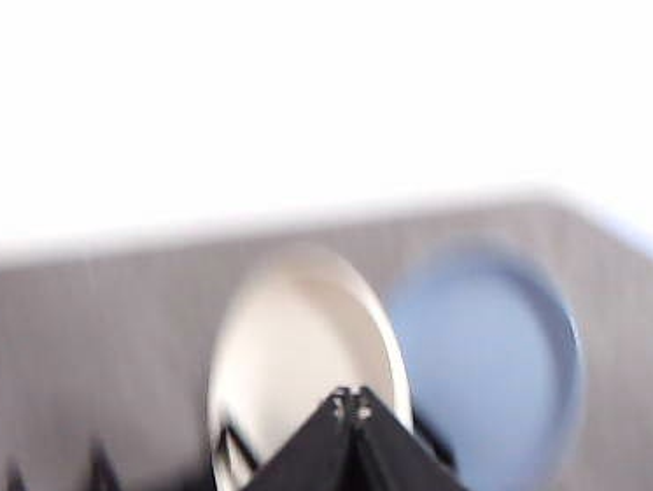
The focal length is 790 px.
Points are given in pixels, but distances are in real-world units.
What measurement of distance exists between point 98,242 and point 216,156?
16.2 centimetres

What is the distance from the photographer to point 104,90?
81.4 cm

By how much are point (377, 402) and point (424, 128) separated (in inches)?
38.04

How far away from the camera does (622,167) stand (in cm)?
133.4

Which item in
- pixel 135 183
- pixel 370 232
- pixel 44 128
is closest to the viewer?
pixel 44 128

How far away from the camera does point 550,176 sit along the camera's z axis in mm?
1246

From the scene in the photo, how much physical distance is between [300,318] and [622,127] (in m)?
0.91

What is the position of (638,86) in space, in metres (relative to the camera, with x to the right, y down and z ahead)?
(0.497, -0.253, 1.259)

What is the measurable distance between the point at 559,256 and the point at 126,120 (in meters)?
0.55

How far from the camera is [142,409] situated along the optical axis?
659 millimetres

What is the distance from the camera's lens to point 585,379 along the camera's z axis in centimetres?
78.6

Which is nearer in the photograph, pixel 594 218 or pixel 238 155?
pixel 238 155

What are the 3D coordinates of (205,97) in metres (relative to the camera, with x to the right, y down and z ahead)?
(-0.132, -0.162, 0.876)

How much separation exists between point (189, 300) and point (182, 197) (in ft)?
0.55

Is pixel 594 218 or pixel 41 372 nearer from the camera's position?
pixel 41 372

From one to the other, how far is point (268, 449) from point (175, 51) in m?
0.45

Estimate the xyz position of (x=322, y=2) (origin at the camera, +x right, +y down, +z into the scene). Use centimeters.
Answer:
(-0.4, -27.2, 89.4)

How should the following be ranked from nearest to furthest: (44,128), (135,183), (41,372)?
(41,372) → (44,128) → (135,183)

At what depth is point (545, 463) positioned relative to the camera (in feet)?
1.76

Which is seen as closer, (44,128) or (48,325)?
(48,325)

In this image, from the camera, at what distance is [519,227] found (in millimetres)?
1068

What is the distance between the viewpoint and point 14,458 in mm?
594

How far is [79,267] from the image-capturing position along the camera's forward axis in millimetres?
827
